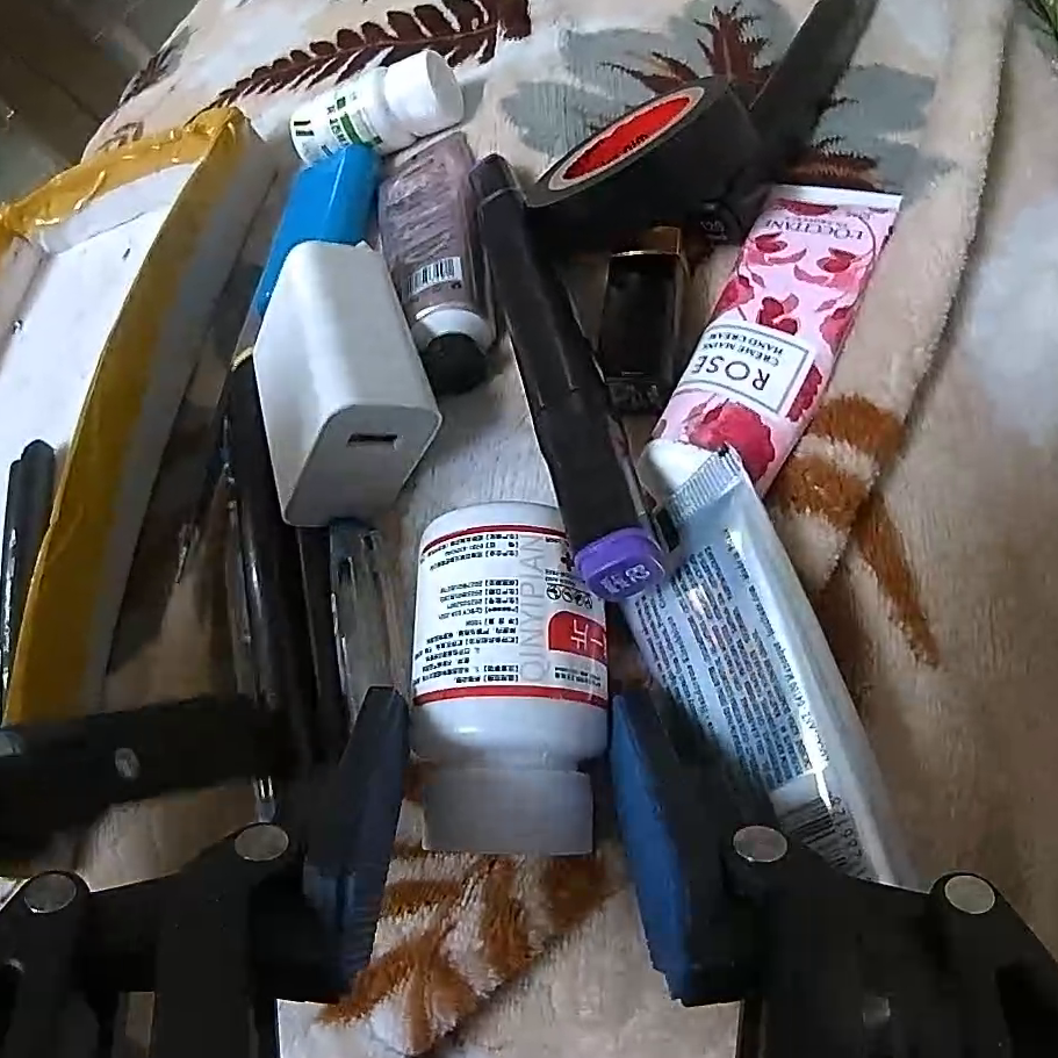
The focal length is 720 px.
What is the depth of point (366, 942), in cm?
7.8
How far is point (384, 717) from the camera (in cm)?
10.9
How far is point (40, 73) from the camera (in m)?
1.019
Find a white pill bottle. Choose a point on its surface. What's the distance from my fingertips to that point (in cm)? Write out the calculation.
Where the fingertips would meet: pixel (511, 740), depth ≈ 12.9 cm
White pill bottle: pixel (510, 654), depth ≈ 11.3 cm
Forward = object depth - fingertip depth = 11.3 - 12.9 = -1.6 cm
Right of the fingertips ≈ 0.0 cm
Down from the fingertips ≈ -1.9 cm
Total distance = √(forward² + right² + down²) = √((-1.6)² + 0.0² + (-1.9)²) = 2.5 cm
